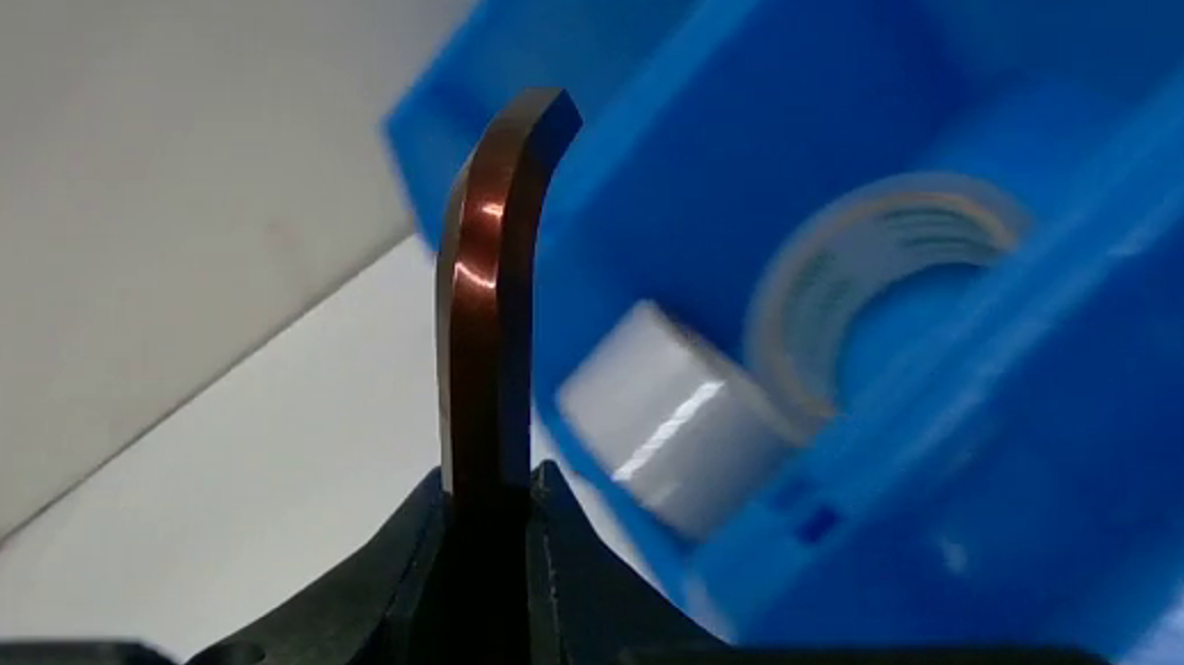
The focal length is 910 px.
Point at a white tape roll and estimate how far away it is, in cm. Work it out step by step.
Pixel: (673, 419)
Opposite edges: (614, 479), (731, 363)
Apparent span = sqrt((731 - 614)^2 + (479 - 363)^2) = 165 px
Actual span ≈ 5.2 cm
Distance from the camera = focal length * actual span / apparent span = 910 * 5.2 / 165 = 28.7 cm
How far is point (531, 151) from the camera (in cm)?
11.3
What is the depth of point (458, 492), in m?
0.112
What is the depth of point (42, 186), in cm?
55.1
